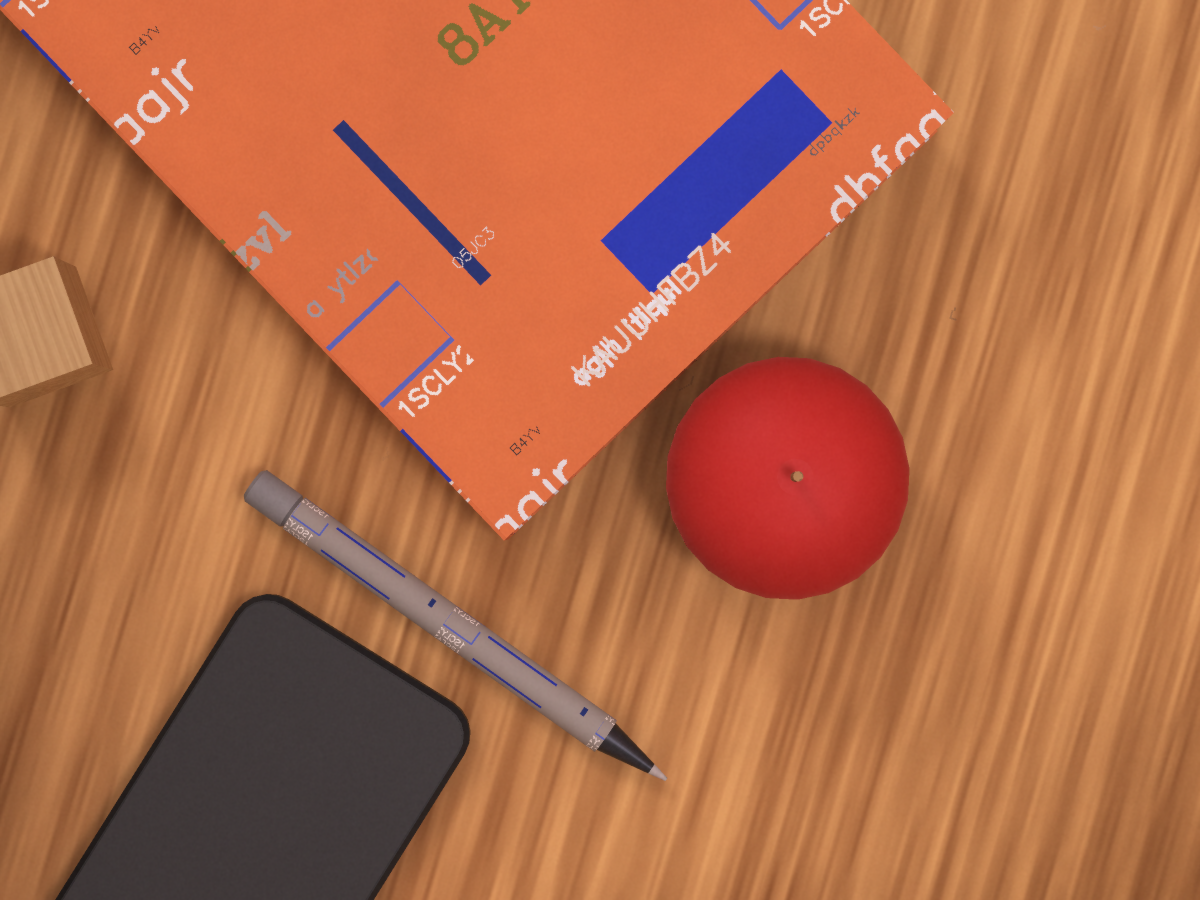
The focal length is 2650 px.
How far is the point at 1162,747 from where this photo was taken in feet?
2.364

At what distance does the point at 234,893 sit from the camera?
71.1 cm

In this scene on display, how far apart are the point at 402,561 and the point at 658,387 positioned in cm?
9.0

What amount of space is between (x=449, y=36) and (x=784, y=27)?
0.286ft

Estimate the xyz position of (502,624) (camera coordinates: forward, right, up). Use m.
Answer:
(0.721, -0.027, -0.047)

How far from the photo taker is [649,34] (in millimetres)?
690

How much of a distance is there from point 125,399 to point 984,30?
25.5cm

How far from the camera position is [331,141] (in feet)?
2.263

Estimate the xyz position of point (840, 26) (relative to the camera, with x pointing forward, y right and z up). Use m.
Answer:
(0.690, 0.063, 0.110)

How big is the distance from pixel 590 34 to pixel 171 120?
11.1 cm

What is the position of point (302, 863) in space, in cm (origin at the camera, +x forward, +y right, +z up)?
(71.2, -8.0, -11.1)

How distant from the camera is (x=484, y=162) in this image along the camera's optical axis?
690 mm

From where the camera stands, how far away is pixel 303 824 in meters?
0.712

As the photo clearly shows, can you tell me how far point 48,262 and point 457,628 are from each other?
0.145 m

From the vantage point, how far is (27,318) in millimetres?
693

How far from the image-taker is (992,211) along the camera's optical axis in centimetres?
72.4

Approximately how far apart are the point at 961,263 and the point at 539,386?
0.125 metres

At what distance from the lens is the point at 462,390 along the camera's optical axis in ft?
2.258
